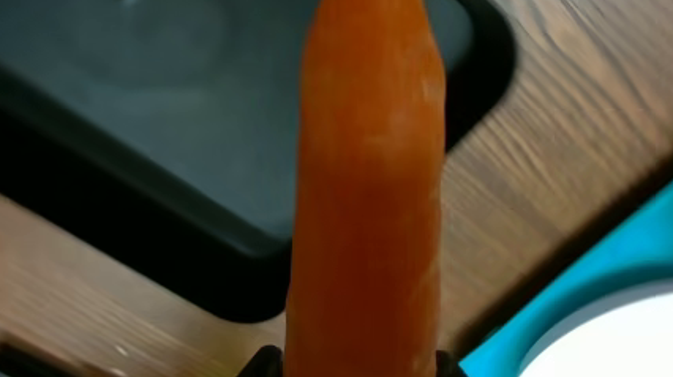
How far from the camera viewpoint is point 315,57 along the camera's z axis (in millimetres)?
72

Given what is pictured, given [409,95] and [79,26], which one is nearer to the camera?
[409,95]

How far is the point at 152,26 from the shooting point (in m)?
0.219

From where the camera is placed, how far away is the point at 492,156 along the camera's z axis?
0.789ft

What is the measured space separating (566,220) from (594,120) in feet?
0.178

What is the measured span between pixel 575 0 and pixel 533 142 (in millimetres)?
64

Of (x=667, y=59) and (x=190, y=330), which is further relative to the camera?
(x=190, y=330)

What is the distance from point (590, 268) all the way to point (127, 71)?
0.245 meters

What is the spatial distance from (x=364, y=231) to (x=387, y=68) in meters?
0.022

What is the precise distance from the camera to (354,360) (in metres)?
0.071

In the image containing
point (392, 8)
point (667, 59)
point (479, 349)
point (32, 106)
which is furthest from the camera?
point (479, 349)

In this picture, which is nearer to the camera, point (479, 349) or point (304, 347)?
point (304, 347)

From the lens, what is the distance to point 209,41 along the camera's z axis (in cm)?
22.1

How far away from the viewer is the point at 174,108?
0.238 m

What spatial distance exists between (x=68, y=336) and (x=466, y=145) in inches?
10.76

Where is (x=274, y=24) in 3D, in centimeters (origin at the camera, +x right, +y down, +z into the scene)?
(-2.6, -6.8, 21.4)

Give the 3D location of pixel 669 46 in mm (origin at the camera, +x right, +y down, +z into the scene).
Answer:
(138, -59, 207)

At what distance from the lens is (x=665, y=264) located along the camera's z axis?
0.854ft

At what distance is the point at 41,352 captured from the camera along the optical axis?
0.340 metres

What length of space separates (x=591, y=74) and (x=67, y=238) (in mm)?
277

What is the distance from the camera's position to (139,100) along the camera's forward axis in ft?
0.781

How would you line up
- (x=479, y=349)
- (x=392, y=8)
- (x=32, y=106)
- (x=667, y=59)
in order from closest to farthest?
(x=392, y=8), (x=667, y=59), (x=32, y=106), (x=479, y=349)

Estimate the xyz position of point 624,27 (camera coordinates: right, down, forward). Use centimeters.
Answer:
(11.8, -6.6, 20.5)
